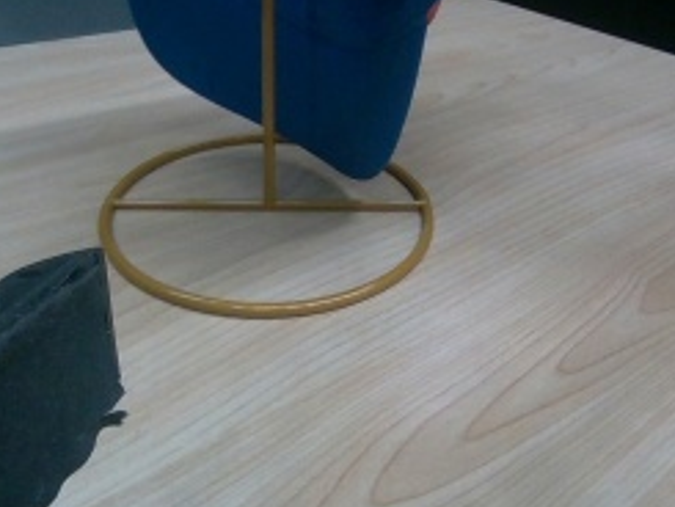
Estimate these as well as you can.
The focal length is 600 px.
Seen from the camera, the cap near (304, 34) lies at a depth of 0.252 metres.
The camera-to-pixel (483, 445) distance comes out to 0.190 metres.
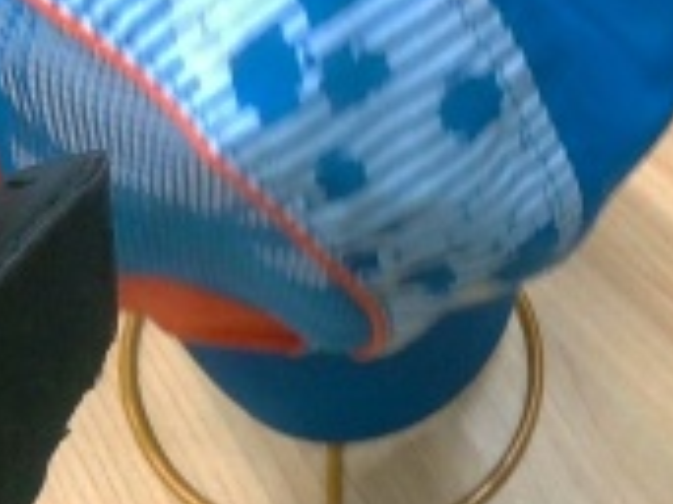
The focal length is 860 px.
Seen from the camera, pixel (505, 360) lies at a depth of 0.332 metres.
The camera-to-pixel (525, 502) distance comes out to 0.301 metres.
